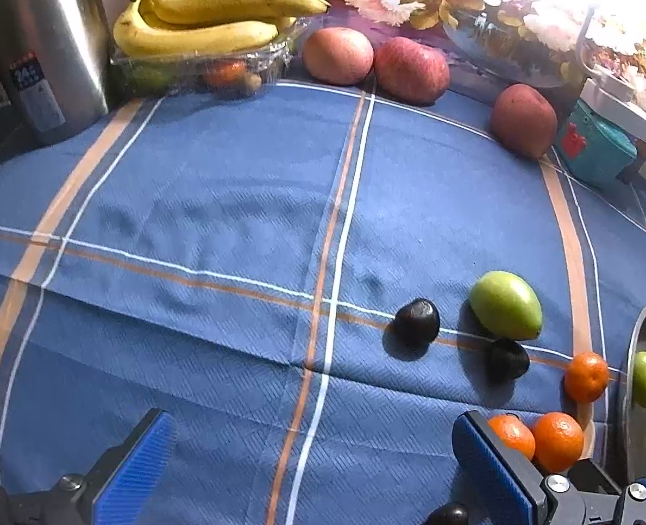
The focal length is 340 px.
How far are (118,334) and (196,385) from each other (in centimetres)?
6.0

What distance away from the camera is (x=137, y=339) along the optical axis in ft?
0.55

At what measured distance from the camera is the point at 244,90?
0.921 feet

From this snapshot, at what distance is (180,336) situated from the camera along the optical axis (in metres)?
0.17

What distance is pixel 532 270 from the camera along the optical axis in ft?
0.73

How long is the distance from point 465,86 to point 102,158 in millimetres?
397

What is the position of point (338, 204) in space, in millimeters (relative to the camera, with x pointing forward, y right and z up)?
(230, 11, 40)

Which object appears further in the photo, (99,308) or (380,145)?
(380,145)

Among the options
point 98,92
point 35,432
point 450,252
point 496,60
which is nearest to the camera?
point 35,432

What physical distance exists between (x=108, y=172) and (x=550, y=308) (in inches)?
14.45

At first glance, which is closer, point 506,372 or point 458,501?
point 458,501

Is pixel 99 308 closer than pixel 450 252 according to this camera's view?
Yes

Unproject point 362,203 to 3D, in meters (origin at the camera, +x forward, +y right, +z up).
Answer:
(0.233, 0.028, 0.042)

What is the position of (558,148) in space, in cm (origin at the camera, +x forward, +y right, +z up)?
(33.5, 30.0, 16.0)

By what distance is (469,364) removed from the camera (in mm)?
184

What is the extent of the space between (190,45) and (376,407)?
322mm

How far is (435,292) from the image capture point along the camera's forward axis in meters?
0.20

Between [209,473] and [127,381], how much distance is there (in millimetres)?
69

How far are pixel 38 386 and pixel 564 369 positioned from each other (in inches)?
14.23

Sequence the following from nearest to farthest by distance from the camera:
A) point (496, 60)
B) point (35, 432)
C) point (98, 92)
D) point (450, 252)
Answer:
point (35, 432) → point (450, 252) → point (98, 92) → point (496, 60)

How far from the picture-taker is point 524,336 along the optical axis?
6.52 inches

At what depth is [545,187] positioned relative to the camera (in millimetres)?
280

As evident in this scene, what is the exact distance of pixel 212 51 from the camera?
9.62 inches
